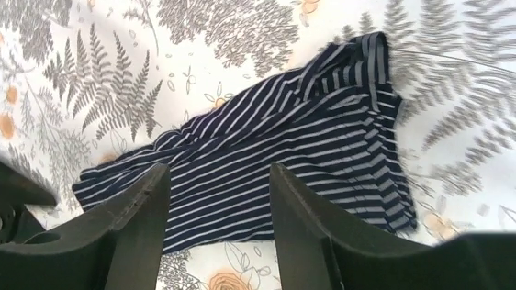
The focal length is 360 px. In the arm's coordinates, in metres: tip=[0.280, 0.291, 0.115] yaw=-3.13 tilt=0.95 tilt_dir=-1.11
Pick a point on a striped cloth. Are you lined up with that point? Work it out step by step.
Striped cloth: pixel (320, 117)
Spot straight below the gripper: (290, 151)
Error right in the picture: about 0.019 m
Error up in the picture: about 0.021 m
Picture right, in the arm's axes = (cos(yaw), sin(yaw)) = (cos(-3.13), sin(-3.13)) = (-1.000, -0.012)
Picture up, in the arm's axes = (-sin(yaw), cos(yaw)) = (0.012, -1.000)
Move = error right * picture right + error up * picture up = 0.019 * (-1.000, -0.012) + 0.021 * (0.012, -1.000) = (-0.019, -0.021) m
Target = tip + move = (0.280, 0.291) + (-0.019, -0.021) = (0.261, 0.270) m
Length of the move = sqrt((-0.019)^2 + (-0.021)^2) = 0.028 m
Lined up (within 0.02 m)? 0.028 >= 0.02, so no
